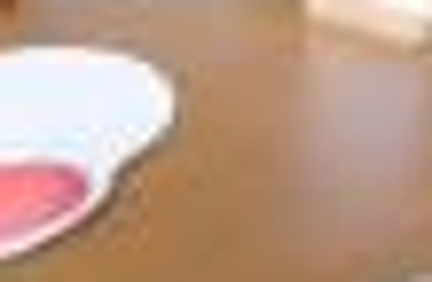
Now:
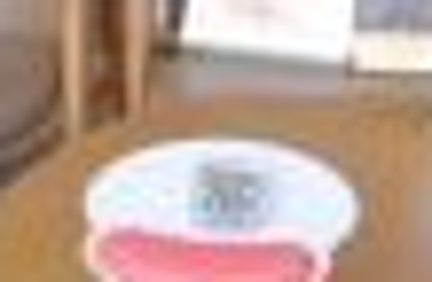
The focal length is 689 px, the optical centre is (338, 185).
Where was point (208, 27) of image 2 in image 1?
out of view
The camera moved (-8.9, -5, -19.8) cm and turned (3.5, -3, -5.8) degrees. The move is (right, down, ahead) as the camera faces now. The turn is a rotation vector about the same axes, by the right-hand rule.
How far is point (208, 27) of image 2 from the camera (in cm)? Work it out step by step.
In image 1: out of view, so can't triangulate
Depth ≈ 119.0 cm
